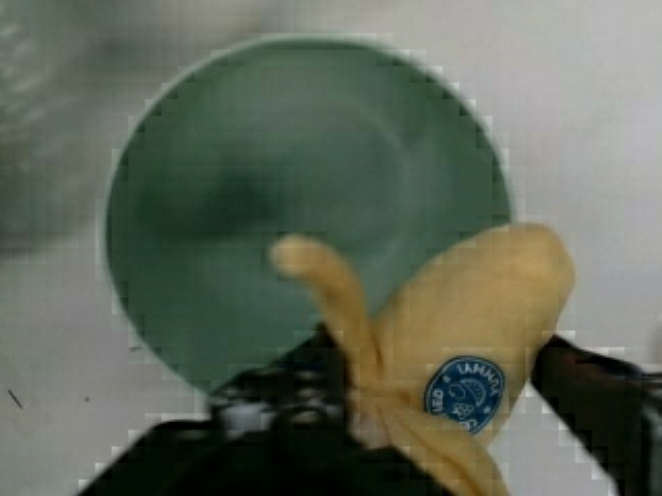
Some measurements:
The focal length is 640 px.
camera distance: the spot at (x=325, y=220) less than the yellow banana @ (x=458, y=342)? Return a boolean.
False

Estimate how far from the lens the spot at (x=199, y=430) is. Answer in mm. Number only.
103

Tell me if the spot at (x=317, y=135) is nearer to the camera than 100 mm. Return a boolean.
False

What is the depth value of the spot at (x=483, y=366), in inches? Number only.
5.9

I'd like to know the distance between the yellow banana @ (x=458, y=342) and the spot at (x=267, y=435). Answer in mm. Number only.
59

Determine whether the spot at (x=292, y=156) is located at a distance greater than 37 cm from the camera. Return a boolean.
False

